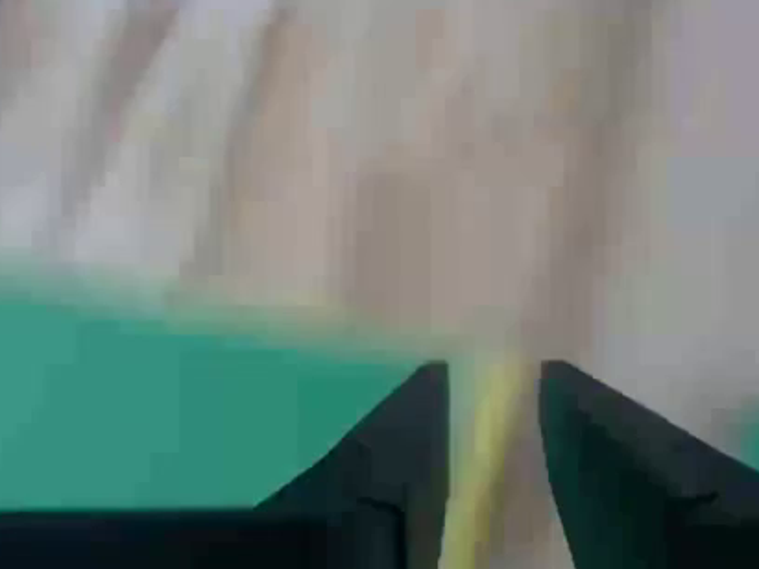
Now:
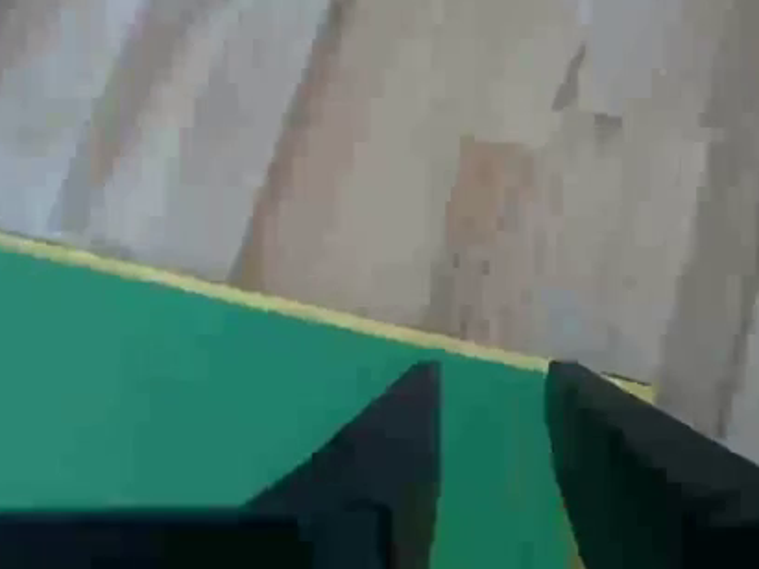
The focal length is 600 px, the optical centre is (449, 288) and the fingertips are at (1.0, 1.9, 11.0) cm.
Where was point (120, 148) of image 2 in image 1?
[97, 177]
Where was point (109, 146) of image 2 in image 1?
[88, 175]
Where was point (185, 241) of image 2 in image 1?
[147, 254]
